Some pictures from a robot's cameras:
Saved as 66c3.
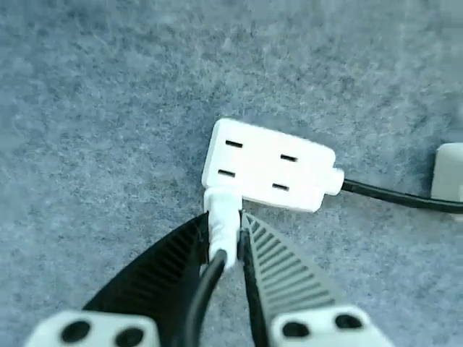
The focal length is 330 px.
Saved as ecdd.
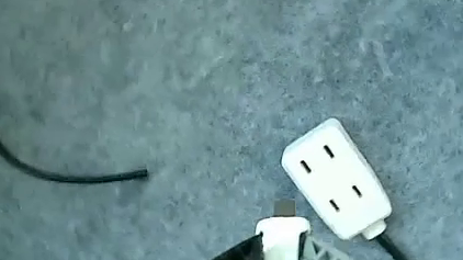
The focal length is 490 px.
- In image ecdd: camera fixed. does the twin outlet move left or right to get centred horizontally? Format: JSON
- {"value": "left"}
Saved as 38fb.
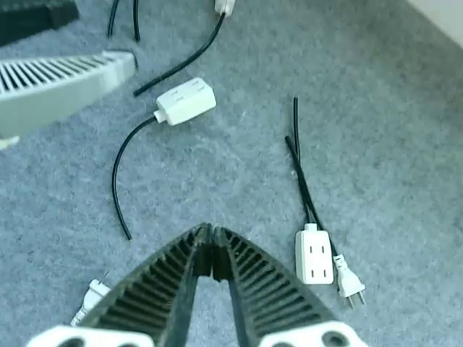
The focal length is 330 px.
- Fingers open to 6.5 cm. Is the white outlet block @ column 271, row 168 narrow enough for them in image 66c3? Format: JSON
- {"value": true}
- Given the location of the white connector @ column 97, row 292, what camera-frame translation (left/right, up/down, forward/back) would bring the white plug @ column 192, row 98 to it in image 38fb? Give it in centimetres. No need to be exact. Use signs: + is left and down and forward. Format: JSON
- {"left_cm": 7, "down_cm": 17, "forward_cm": -2}
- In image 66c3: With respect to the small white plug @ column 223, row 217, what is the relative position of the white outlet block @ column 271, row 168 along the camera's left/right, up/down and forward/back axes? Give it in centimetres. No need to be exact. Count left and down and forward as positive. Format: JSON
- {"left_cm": -2, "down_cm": -2, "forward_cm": 1}
